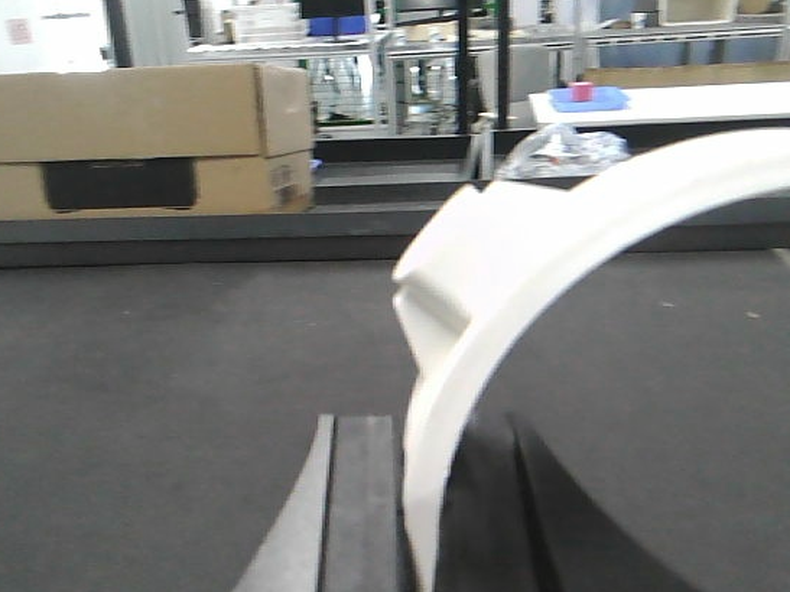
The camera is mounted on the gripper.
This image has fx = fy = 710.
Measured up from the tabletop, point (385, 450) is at 13.3 inches.
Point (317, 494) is 13.3 inches above the tabletop.
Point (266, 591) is 13.3 inches above the tabletop.
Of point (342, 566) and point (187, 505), point (342, 566) is higher.
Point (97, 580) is 0.0 inches above the tabletop.
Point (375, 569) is 13.3 inches above the tabletop.
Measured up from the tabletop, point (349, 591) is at 13.2 inches.
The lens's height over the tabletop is 15.7 inches.
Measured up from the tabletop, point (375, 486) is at 13.3 inches.
